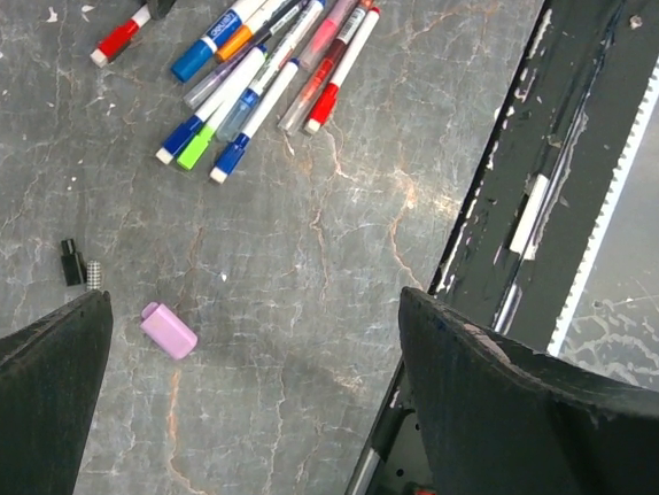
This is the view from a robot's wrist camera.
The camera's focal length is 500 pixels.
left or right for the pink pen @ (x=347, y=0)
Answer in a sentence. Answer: To line up with the pink pen @ (x=347, y=0), the gripper must shift right.
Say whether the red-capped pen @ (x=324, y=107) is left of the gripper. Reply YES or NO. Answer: NO.
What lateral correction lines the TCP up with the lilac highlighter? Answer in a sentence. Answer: The left/right displacement of the lilac highlighter relative to the tool tip is 0.07 metres left.
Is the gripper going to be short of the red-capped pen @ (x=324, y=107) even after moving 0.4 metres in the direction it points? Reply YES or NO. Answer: NO.
